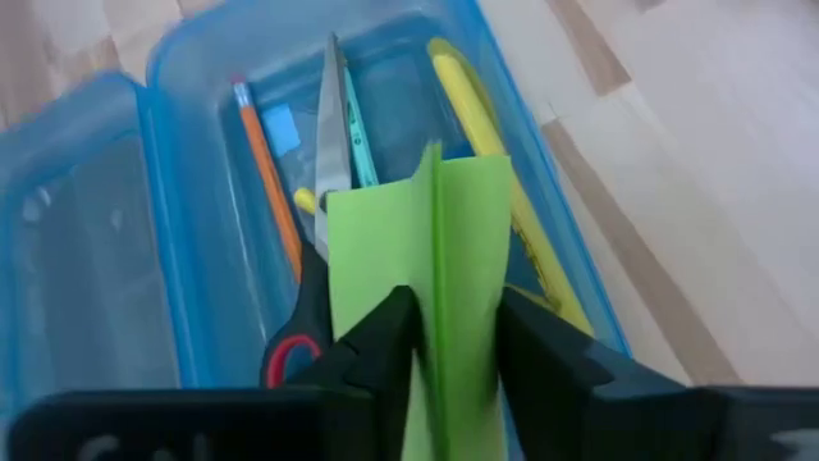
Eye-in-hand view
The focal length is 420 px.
If the screen darkens row by row starting at the top, which of the scissors near (305, 332) or the orange pencil near (277, 199) goes dark first?
[A] the orange pencil
[B] the scissors
A

To keep clear of the scissors near (305, 332), which way should the gripper head, right or left, from the camera's view?
[A] right
[B] left
A

